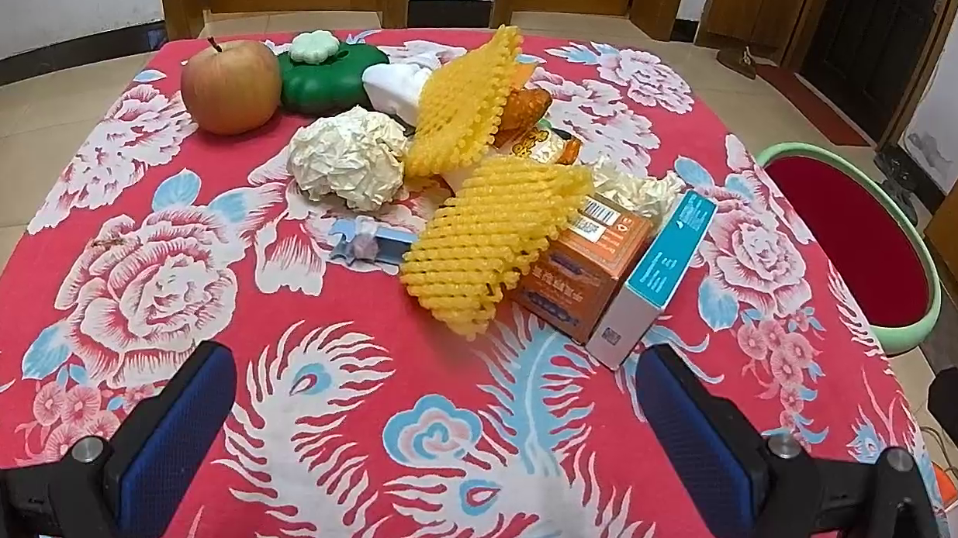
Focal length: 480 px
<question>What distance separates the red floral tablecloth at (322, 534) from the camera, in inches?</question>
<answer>5.4 inches</answer>
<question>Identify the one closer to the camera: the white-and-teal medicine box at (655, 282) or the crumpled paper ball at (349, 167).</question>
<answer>the white-and-teal medicine box</answer>
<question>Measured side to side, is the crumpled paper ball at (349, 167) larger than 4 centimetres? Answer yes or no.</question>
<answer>yes</answer>
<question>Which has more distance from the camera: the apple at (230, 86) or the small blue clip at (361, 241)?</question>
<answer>the apple</answer>
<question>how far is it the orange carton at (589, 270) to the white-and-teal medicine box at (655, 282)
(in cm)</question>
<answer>2.8 centimetres</answer>
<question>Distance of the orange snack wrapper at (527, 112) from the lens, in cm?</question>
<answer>26.3 centimetres</answer>
